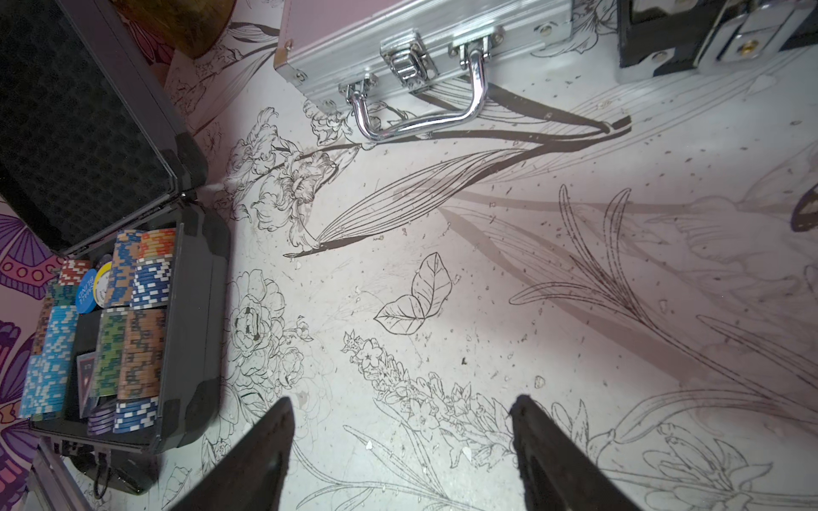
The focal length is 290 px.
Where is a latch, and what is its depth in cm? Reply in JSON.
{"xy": [407, 59], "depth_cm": 19.8}
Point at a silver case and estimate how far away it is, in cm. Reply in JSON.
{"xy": [333, 62], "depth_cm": 21.7}
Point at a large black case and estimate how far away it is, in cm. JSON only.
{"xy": [103, 164], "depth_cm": 31.2}
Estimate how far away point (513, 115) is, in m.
0.19
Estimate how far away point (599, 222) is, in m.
0.16
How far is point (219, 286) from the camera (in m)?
0.30
